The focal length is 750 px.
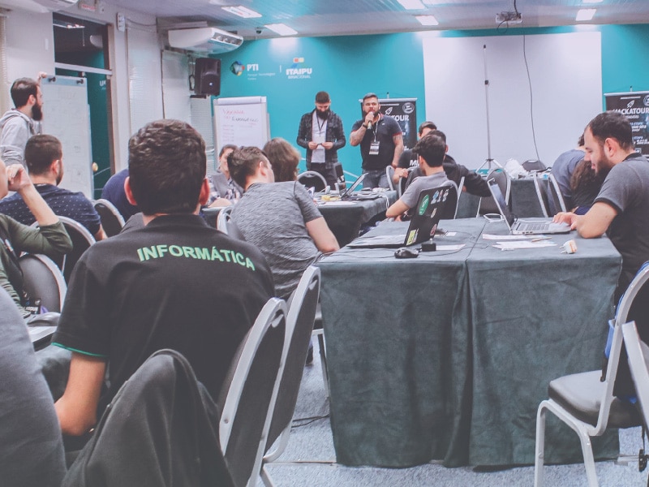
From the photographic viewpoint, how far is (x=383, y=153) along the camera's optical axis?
27.0 ft

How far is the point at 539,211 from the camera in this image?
7082 millimetres

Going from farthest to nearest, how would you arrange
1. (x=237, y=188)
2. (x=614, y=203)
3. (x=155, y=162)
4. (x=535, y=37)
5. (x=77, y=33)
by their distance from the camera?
(x=535, y=37), (x=77, y=33), (x=237, y=188), (x=614, y=203), (x=155, y=162)

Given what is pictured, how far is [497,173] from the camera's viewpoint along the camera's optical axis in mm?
4922

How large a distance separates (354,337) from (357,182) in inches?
158

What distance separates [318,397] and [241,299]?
2.20 metres

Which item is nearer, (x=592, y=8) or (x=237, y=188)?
(x=237, y=188)

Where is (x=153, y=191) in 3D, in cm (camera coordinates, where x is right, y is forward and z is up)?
(-35, 155, 11)

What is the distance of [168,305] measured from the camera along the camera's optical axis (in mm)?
1423

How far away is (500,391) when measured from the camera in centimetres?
260

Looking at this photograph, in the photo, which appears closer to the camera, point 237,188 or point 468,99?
point 237,188

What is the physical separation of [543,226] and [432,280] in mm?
1119

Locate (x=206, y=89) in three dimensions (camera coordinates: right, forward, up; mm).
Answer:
(-1906, 12117, 2483)

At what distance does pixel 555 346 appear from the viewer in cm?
254

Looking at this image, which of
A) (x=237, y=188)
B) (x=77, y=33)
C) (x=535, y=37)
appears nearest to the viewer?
(x=237, y=188)

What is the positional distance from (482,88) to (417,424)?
33.2ft

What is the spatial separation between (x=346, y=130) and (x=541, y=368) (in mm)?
10678

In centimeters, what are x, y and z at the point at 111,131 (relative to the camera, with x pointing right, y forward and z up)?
(-301, 1059, 159)

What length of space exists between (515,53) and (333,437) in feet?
34.5

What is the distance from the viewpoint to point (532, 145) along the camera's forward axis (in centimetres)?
1207

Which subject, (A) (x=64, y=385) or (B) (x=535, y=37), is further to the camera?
(B) (x=535, y=37)

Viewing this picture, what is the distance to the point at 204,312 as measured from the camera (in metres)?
1.45

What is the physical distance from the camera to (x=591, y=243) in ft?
9.20
